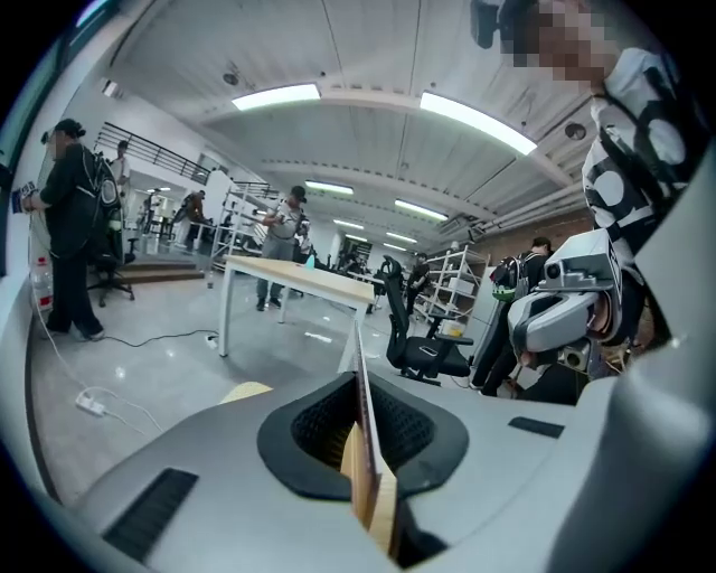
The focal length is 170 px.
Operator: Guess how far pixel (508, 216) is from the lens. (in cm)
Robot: 224 centimetres
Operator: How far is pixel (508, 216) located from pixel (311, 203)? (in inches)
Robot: 203 inches
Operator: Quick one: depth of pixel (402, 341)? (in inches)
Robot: 43 inches
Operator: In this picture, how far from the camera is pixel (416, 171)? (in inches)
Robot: 103 inches
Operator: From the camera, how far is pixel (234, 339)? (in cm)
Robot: 130 centimetres
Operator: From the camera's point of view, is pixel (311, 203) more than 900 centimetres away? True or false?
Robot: false
